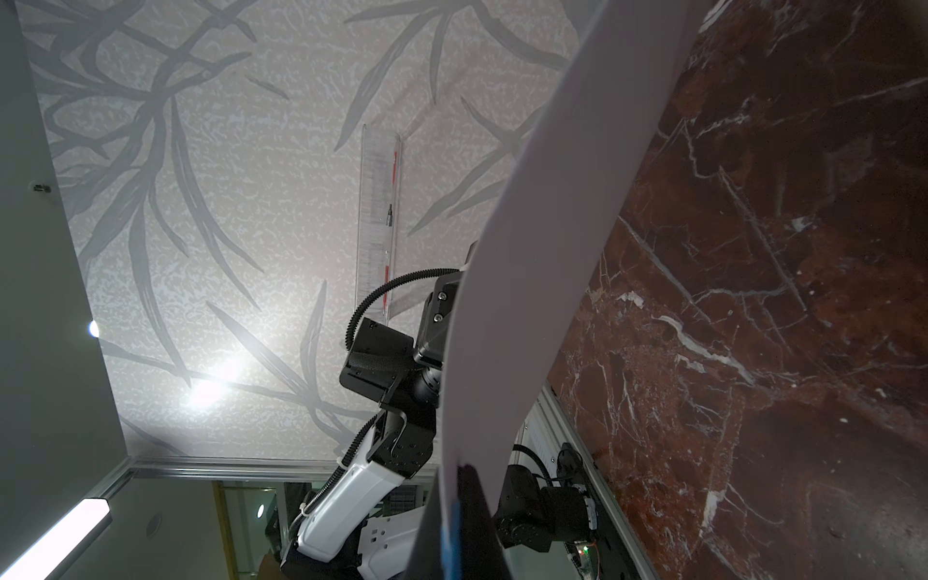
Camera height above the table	26.8 centimetres
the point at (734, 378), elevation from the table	0.0 centimetres
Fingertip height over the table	25.5 centimetres
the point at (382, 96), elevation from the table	36.0 centimetres
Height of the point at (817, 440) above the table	0.0 centimetres
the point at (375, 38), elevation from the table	37.4 centimetres
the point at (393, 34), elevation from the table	34.4 centimetres
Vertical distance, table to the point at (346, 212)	42.5 centimetres
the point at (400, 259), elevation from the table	31.6 centimetres
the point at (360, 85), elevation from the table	39.8 centimetres
